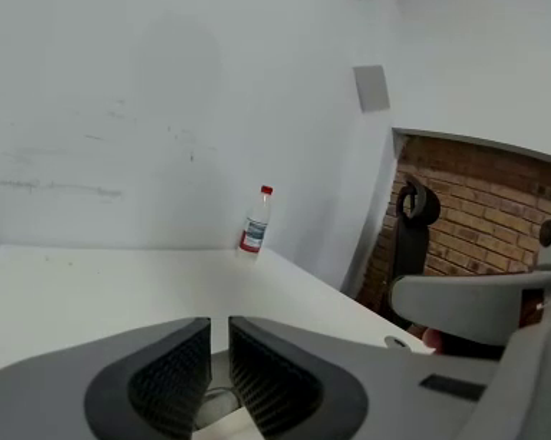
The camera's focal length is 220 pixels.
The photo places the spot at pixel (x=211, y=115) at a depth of 515 mm.
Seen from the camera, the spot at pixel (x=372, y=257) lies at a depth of 1236 mm.
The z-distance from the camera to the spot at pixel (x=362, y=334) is 455 mm.
